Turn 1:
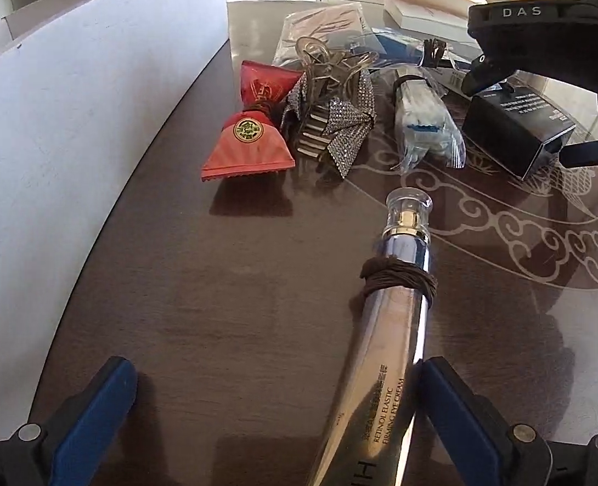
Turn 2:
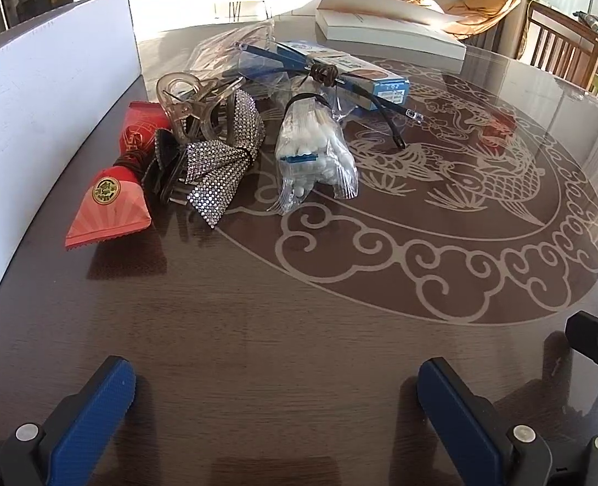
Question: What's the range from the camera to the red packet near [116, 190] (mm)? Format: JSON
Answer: {"result_mm": 136}

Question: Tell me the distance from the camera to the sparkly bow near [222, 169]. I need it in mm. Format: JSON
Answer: {"result_mm": 158}

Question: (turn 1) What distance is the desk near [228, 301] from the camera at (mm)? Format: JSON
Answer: {"result_mm": 129}

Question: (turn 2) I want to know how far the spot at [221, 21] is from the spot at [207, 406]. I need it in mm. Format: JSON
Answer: {"result_mm": 2859}

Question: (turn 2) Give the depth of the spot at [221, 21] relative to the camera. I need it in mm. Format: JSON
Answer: {"result_mm": 2222}

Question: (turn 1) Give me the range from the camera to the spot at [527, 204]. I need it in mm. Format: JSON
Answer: {"result_mm": 176}

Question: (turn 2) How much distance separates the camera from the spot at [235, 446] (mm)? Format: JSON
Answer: {"result_mm": 94}

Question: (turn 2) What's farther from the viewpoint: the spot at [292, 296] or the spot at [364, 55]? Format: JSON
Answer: {"result": "spot at [364, 55]"}

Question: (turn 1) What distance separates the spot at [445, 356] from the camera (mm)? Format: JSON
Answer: {"result_mm": 118}

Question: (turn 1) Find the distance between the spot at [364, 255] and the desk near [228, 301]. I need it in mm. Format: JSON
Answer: {"result_mm": 61}

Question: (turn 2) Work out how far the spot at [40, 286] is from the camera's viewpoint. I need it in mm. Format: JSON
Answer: {"result_mm": 128}

